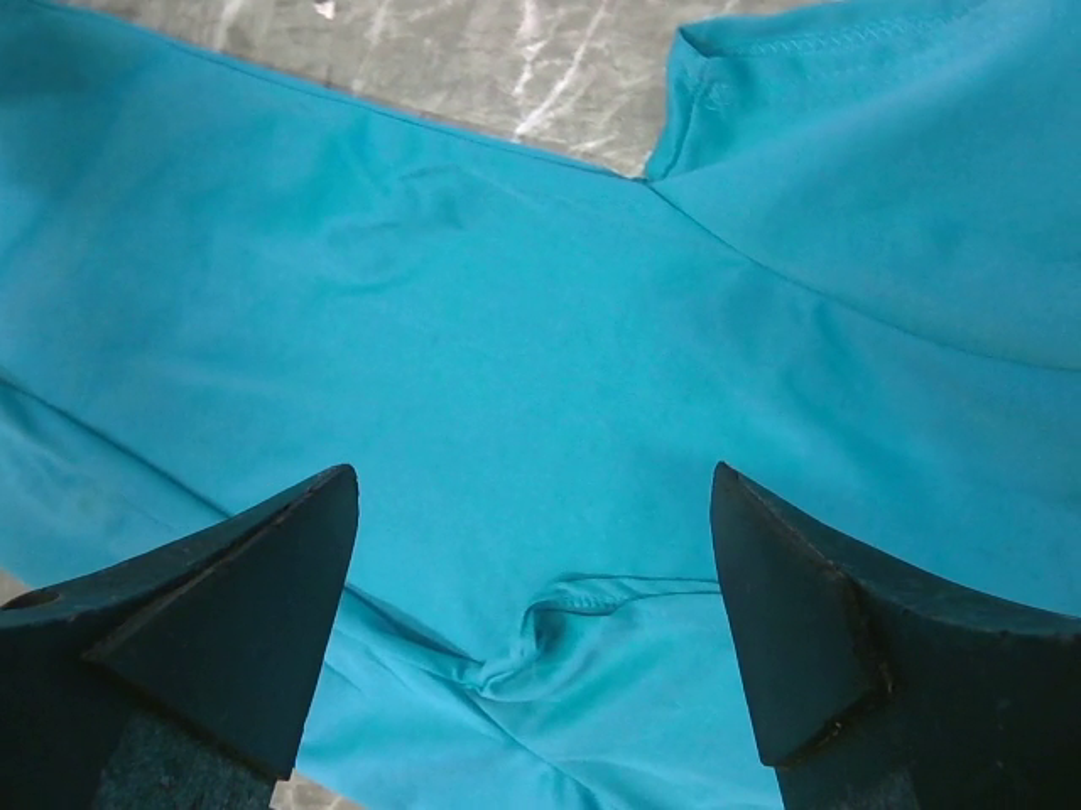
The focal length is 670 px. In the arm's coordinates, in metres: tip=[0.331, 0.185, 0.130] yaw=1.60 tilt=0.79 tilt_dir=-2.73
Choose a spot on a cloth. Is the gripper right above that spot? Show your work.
Cloth: at (272, 279)
Spot straight below the gripper: (651, 405)
Error right in the picture ≈ -0.179 m
Error up in the picture ≈ 0.050 m
Picture right, in the arm's axes = (cos(yaw), sin(yaw)) = (cos(1.60), sin(1.60)) = (-0.029, 1.000)
Picture up, in the arm's axes = (-sin(yaw), cos(yaw)) = (-1.000, -0.029)
Move = error right · picture right + error up · picture up = -0.179 · (-0.029, 1.000) + 0.050 · (-1.000, -0.029) = (-0.045, -0.180) m
New position = tip + move = (0.331, 0.185) + (-0.045, -0.180) = (0.286, 0.005) m
Distance to move = √((-0.045)² + (-0.180)²) = 0.186 m
Lined up (within 0.02 m)? 0.186 ≥ 0.02, so no
